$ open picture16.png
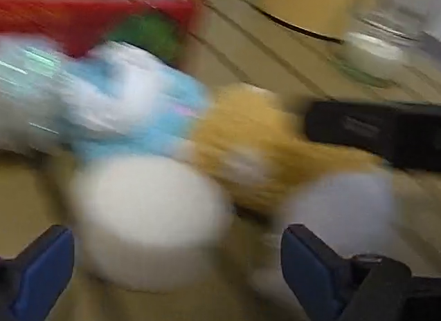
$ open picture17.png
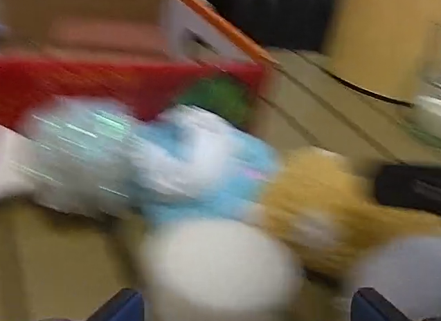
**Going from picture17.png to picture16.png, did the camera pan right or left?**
right

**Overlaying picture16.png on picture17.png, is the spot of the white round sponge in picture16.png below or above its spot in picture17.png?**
above

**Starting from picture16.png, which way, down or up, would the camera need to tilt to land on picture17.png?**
up

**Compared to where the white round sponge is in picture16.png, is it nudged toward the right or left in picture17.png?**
right

